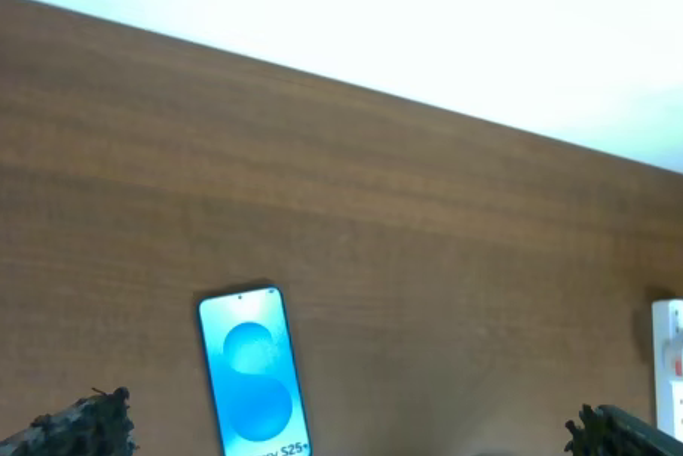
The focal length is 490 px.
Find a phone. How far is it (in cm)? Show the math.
Pixel: (246, 338)
Endpoints: (213, 391), (296, 375)
Size in pixels = sqrt((296 - 213)**2 + (391 - 375)**2) = 85 px
True size ~ 7.2 cm
Depth = focal length * true size / size in pixels = 490 * 7.2 / 85 = 41.5 cm
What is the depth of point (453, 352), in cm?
51.8
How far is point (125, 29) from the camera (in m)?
0.45
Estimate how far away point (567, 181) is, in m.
0.63
